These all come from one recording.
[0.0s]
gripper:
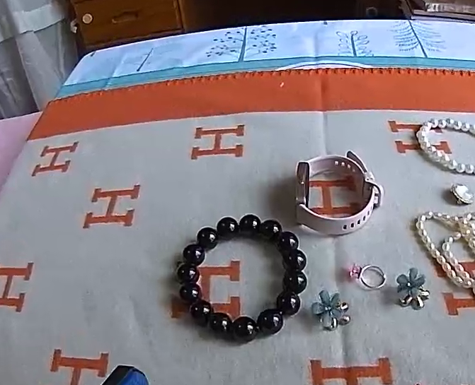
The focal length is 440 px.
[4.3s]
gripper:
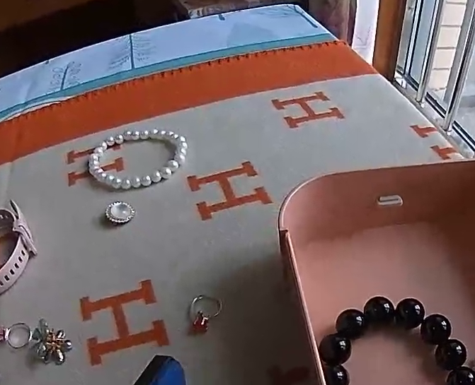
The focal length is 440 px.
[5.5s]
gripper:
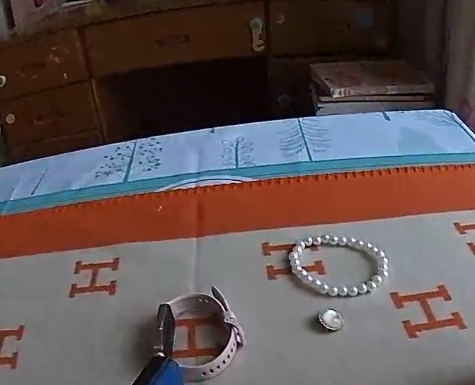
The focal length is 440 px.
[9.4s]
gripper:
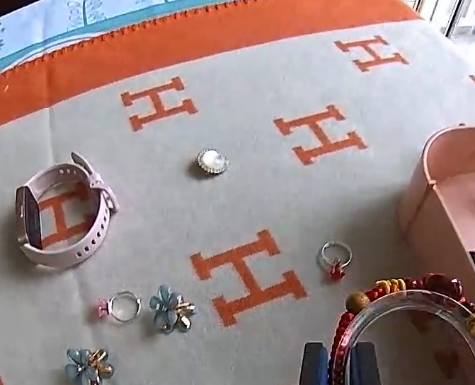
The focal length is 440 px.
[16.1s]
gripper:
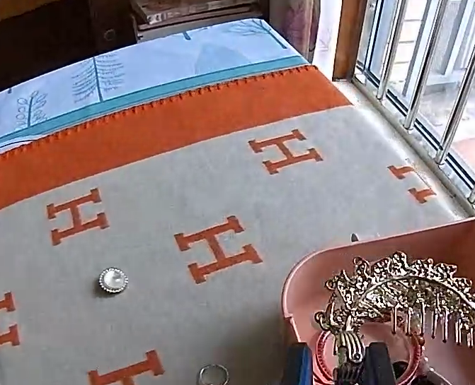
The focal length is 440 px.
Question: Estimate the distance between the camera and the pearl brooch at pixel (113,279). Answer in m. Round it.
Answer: ~0.28 m

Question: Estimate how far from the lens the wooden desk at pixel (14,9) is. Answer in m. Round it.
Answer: ~0.92 m

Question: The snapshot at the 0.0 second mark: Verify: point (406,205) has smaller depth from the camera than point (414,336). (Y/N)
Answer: N

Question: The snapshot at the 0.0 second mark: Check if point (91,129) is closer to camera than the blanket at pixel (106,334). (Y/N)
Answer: N

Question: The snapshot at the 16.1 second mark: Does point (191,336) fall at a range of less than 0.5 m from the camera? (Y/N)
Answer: Y

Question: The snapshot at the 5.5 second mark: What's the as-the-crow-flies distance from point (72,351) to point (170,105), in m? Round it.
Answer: ~1.10 m

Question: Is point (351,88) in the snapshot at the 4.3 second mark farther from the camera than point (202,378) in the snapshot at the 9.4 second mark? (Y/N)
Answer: Y

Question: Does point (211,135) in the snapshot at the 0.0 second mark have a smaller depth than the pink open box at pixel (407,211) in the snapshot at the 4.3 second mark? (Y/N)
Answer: N

